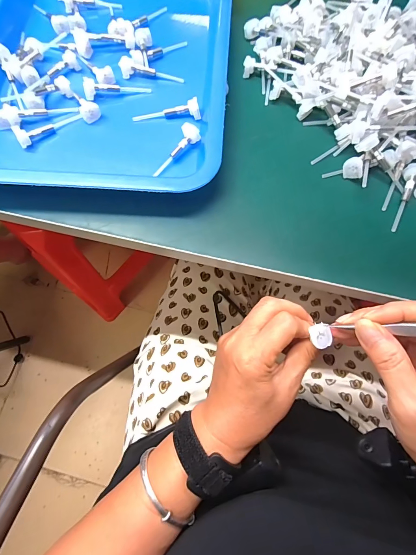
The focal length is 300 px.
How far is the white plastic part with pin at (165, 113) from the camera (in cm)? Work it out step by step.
Edges: (134, 121), (197, 100)
Actual size: about 6.8 cm
Size in the image = sqrt((197 - 134)^2 + (121 - 100)^2) = 66 px
Depth = focal length * actual size / size in the image = 300 * 6.8 / 66 = 30.9 cm
